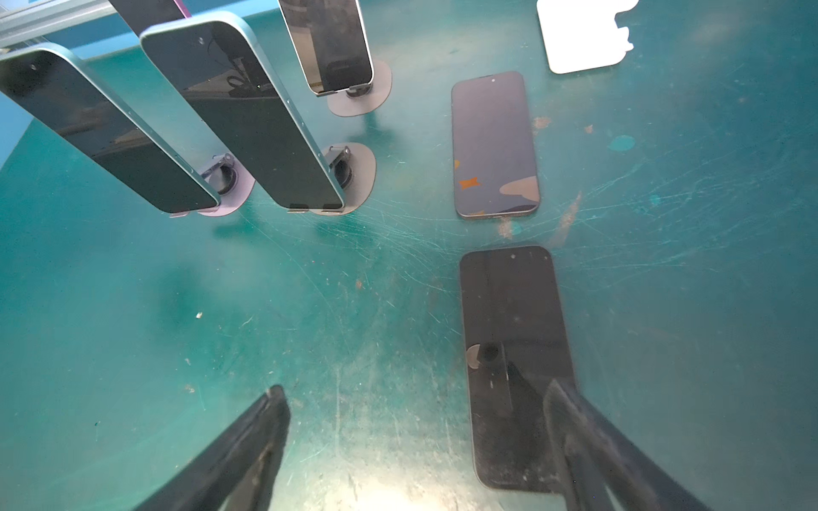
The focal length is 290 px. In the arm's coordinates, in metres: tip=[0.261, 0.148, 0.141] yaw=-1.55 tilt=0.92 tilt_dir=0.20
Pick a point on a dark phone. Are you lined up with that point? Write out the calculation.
Dark phone: pixel (518, 354)
Going straight down, the gripper lands at: (450, 386)
Offset right in the image ≈ 0.049 m
Offset up in the image ≈ 0.019 m
Image right, in the arm's axes = (cos(yaw), sin(yaw)) = (cos(-1.55), sin(-1.55)) = (0.021, -1.000)
Image up, in the arm's axes = (-sin(yaw), cos(yaw)) = (1.000, 0.021)
Move = offset right × image right + offset up × image up = 0.049 × (0.021, -1.000) + 0.019 × (1.000, 0.021) = (0.020, -0.049) m
Target = tip + move = (0.261, 0.148) + (0.020, -0.049) = (0.281, 0.099) m
Length of the move = √(0.020² + (-0.049)²) = 0.053 m
Lined up (within 0.02 m)? 0.053 ≥ 0.02, so no
